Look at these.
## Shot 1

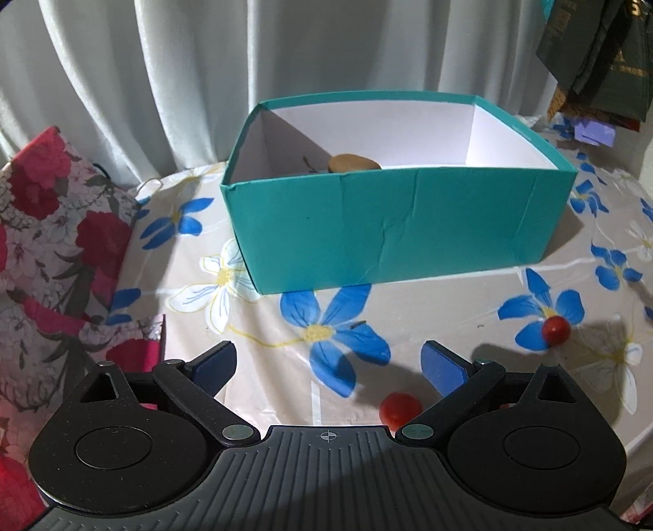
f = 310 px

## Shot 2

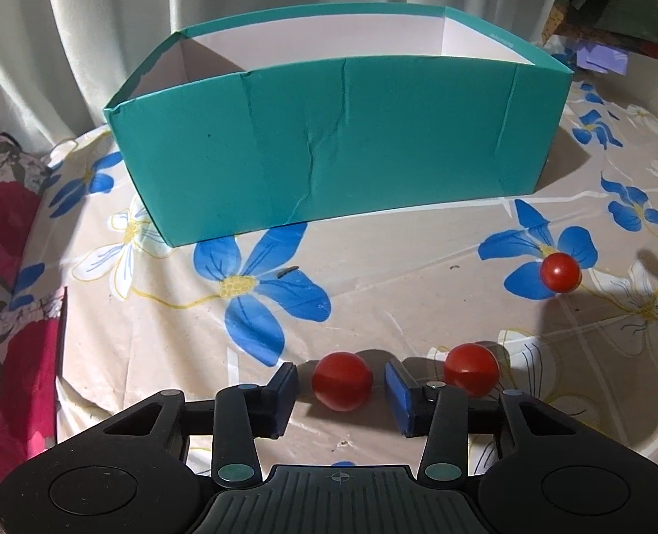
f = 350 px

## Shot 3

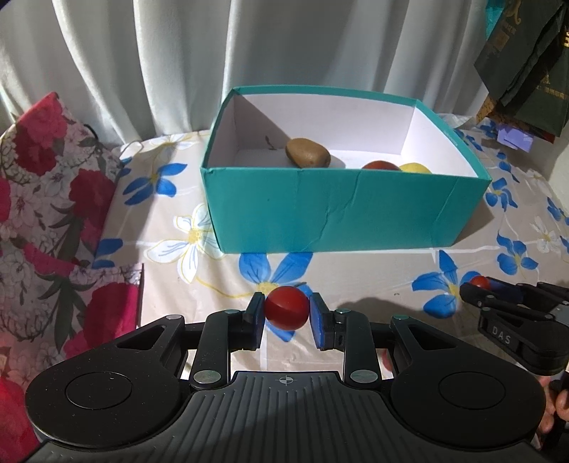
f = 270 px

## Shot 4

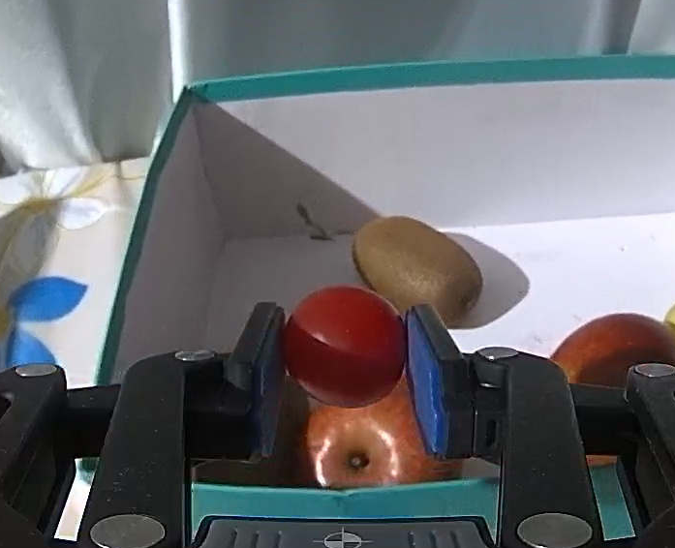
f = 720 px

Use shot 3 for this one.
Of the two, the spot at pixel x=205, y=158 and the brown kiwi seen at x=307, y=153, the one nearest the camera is the spot at pixel x=205, y=158.
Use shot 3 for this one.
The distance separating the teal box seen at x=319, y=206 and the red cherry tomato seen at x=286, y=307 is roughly 118 millimeters.
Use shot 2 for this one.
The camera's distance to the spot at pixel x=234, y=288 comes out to 203 millimeters.
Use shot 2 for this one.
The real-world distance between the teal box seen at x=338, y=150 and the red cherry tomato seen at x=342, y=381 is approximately 125 millimeters.
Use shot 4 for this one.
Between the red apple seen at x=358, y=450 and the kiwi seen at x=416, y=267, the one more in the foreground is the red apple.
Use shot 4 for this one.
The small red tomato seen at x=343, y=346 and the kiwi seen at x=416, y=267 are 205 millimeters apart.
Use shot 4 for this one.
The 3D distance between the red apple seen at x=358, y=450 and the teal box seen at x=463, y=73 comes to 180 millimeters.
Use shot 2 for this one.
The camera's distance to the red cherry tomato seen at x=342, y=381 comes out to 133 millimeters.
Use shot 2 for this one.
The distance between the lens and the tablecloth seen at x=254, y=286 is 203 millimeters.
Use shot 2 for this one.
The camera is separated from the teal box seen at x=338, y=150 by 191 millimeters.
